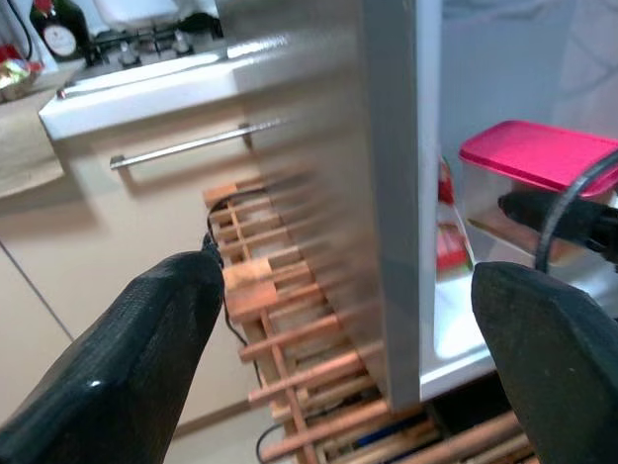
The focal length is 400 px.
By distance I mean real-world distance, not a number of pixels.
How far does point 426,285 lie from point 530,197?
0.098 metres

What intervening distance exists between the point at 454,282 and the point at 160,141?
428 mm

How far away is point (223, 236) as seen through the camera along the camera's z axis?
0.509 m

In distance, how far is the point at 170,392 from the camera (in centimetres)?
7.2

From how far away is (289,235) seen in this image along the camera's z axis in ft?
1.551

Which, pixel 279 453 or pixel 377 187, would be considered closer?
pixel 377 187

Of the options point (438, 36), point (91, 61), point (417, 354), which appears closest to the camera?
point (438, 36)

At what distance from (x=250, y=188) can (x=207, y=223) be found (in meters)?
0.082

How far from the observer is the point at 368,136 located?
15.8 centimetres

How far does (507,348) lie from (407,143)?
0.330 ft

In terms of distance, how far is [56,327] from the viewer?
2.133ft

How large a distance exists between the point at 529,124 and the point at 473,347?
6.71 inches

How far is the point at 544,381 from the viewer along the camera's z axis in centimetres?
7.2

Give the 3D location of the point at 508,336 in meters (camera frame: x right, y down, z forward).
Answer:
(0.043, 0.022, 0.084)

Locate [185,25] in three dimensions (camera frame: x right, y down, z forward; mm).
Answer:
(-234, -392, 751)

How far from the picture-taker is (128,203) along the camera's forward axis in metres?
0.575

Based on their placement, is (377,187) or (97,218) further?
(97,218)

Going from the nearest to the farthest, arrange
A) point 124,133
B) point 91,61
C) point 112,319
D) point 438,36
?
point 112,319, point 438,36, point 124,133, point 91,61

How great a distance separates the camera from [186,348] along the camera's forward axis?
0.078 meters

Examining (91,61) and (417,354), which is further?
(91,61)

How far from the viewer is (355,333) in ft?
0.962

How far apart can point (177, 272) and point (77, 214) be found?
1.873 feet

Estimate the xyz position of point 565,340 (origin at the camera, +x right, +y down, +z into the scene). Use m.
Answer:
(0.043, 0.018, 0.066)
